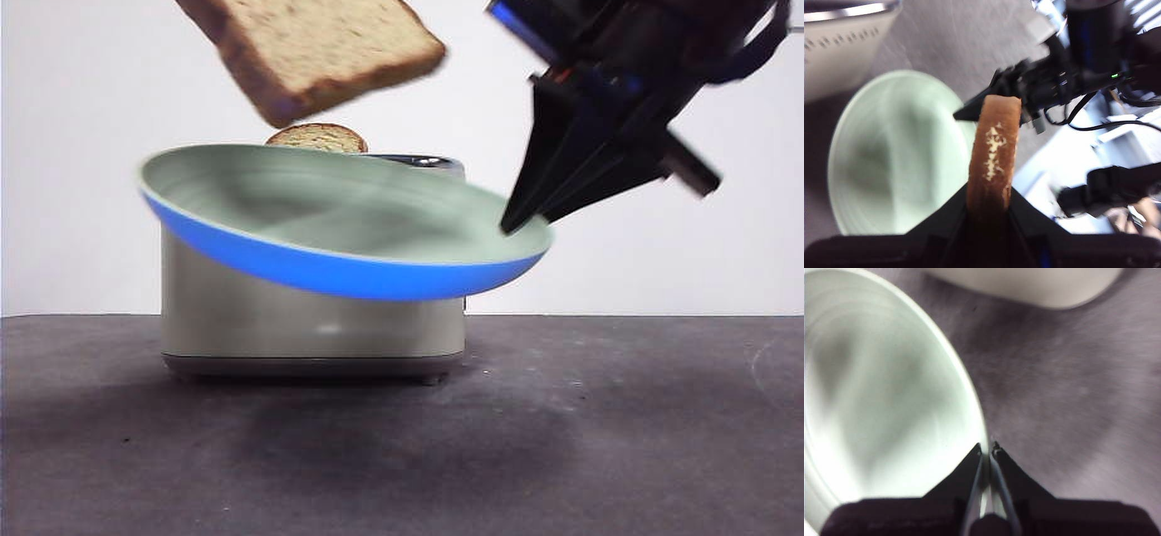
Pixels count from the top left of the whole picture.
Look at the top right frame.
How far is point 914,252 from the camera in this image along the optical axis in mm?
53

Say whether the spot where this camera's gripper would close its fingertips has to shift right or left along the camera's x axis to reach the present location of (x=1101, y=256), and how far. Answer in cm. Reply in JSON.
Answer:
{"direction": "right", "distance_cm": 2.3}

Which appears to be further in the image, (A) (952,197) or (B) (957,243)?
(A) (952,197)

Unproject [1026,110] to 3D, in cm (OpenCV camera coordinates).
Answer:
(4.9, -2.9, 30.9)

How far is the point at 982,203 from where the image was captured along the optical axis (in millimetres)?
89

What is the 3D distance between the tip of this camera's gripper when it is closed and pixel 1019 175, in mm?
430

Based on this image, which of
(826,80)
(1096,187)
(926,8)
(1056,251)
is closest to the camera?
(1056,251)

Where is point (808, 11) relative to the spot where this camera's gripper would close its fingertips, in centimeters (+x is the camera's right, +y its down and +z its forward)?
(-13.9, -12.3, 6.4)

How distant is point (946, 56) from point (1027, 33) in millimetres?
393

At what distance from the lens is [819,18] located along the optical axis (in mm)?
203

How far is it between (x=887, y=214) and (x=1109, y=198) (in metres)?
0.393

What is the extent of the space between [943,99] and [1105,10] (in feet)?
0.672

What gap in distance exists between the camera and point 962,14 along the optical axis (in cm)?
63.7

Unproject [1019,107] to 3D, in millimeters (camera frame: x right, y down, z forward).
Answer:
(14, -11, 104)

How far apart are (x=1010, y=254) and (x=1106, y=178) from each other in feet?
1.499

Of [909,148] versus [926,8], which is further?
[926,8]

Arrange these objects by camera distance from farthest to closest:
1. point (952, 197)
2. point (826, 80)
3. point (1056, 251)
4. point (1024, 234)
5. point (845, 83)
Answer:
point (845, 83)
point (826, 80)
point (952, 197)
point (1024, 234)
point (1056, 251)

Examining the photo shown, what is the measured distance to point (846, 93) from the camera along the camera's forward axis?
0.368 metres

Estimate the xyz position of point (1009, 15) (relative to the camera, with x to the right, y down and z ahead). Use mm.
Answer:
(71, -373, 794)

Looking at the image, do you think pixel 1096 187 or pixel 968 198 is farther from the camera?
pixel 1096 187

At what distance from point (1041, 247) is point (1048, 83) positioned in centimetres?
25.8

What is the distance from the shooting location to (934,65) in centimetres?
50.9

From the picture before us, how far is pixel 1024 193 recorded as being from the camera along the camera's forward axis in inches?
21.34

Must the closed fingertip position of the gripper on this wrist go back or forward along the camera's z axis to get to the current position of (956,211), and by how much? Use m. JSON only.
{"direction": "back", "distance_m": 0.039}

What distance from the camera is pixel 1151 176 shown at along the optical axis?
0.440 m

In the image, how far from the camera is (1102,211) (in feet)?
1.664

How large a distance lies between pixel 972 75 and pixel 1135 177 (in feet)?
1.256
